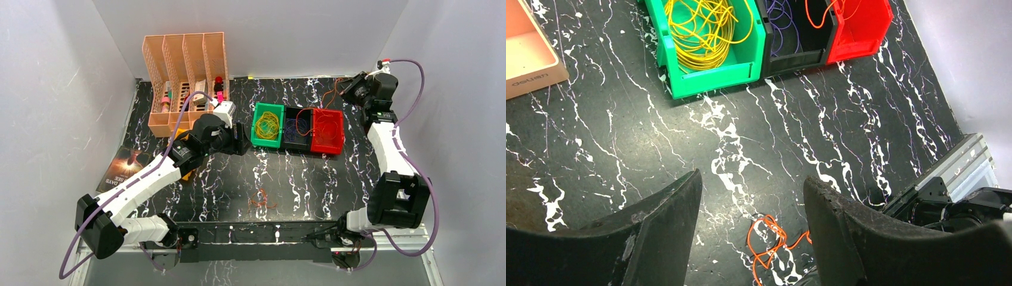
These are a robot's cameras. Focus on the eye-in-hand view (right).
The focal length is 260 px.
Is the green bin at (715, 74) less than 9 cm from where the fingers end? no
